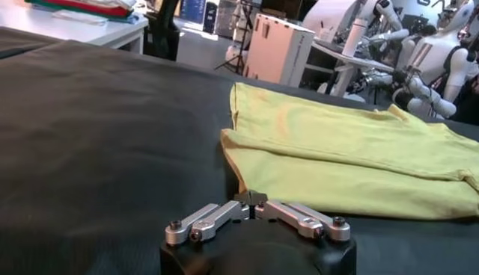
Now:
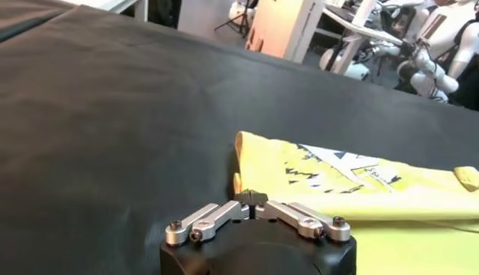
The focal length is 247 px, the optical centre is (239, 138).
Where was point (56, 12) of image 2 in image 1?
[39, 45]
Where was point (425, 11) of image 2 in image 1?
[411, 42]
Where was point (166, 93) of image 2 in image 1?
[146, 114]
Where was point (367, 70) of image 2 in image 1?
[363, 100]
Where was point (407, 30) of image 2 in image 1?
[396, 62]
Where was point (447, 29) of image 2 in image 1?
[435, 56]
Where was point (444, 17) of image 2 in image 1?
[431, 45]
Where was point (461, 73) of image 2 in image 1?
[456, 97]
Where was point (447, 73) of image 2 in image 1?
[442, 97]
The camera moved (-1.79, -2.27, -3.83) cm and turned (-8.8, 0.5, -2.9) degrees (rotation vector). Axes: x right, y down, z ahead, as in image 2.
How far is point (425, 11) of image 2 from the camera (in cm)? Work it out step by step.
In image 1: (411, 42)
Lens distortion: small
Without the rotation = (411, 42) rotated by (8.8, -0.5, 2.9) degrees = (426, 6)
Disparity in y = 6 - 11 = -5 px, too small to triangulate
Estimated depth: about 193.0 cm
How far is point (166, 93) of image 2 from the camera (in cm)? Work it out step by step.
In image 1: (146, 114)
Lens distortion: small
Without the rotation = (146, 114) rotated by (8.8, -0.5, 2.9) degrees = (143, 70)
Disparity in x = 143 - 166 = -23 px
Pixels from centre = 143 - 239 = -96 px
Depth = (focal length * move right - pixels from centre * move ahead) / disparity = (247 * (-1.79) - (-96) * (-3.83)) / (-23) = (-442.13 - 367.68) / (-23) = -809.81 / (-23) = 35.2 cm
